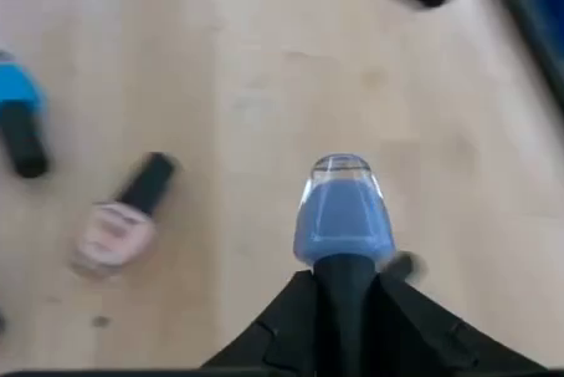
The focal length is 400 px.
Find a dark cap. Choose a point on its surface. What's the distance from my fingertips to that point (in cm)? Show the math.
Where the fingertips would meet: at (341, 286), depth: about 10.9 cm
Dark cap: at (142, 195), depth: about 17.1 cm
Forward = object depth - fingertip depth = 17.1 - 10.9 = 6.2 cm
Right of the fingertips: about -7.9 cm
Down from the fingertips: about -2.8 cm
Total distance = sqrt(forward^2 + right^2 + down^2) = sqrt(6.2^2 + (-7.9)^2 + (-2.8)^2) = 10.4 cm
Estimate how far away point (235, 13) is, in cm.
26.7
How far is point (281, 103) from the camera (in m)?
0.242
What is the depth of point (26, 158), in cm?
16.2
